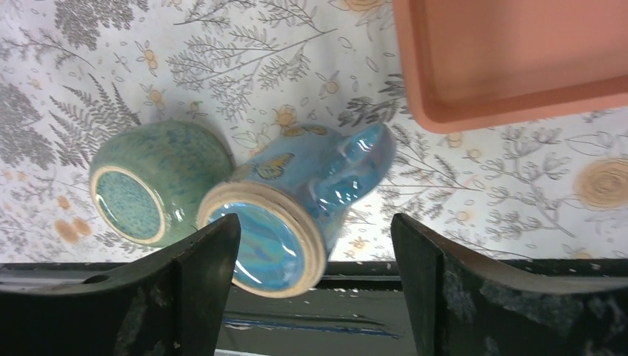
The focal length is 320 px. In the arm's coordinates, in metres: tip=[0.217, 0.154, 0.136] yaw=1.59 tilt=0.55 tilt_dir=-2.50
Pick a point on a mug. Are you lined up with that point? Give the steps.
Mug: at (291, 192)
Going straight down, the gripper lands at: (335, 190)
Gap right in the picture: about -0.021 m
Gap up in the picture: about 0.001 m
Picture right, in the arm's axes = (cos(yaw), sin(yaw)) = (cos(1.59), sin(1.59)) = (-0.019, 1.000)
Picture up, in the arm's axes = (-sin(yaw), cos(yaw)) = (-1.000, -0.019)
Move = gap right * picture right + gap up * picture up = -0.021 * (-0.019, 1.000) + 0.001 * (-1.000, -0.019) = (-0.001, -0.021) m
New position = tip + move = (0.217, 0.154) + (-0.001, -0.021) = (0.216, 0.133) m
Length of the move = sqrt((-0.001)^2 + (-0.021)^2) = 0.021 m
Lined up (within 0.02 m)? 0.021 >= 0.02, so no
